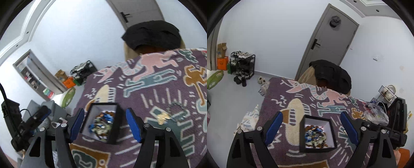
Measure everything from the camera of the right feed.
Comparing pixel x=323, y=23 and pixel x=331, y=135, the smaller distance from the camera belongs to pixel x=331, y=135.
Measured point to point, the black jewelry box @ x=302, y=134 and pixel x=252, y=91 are 136.6 cm apart.
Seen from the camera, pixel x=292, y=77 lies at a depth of 178.2 cm.
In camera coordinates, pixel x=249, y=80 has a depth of 127.9 cm.
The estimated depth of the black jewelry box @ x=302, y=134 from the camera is 20.9 cm.
